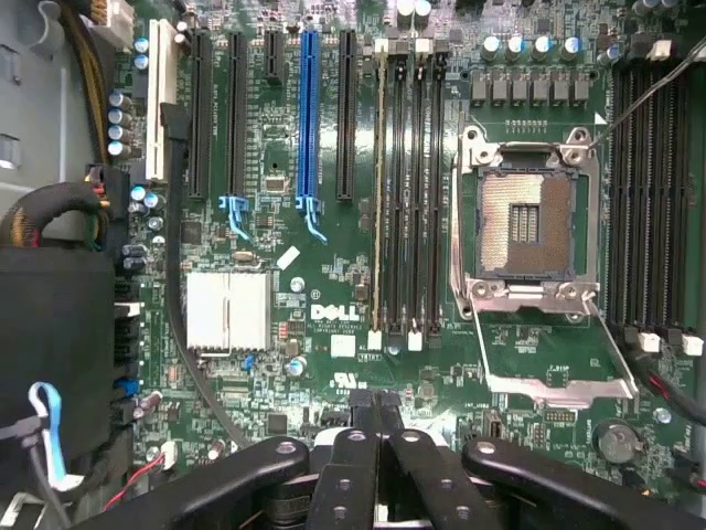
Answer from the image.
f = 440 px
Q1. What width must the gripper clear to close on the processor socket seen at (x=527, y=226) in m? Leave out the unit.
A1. 0.050

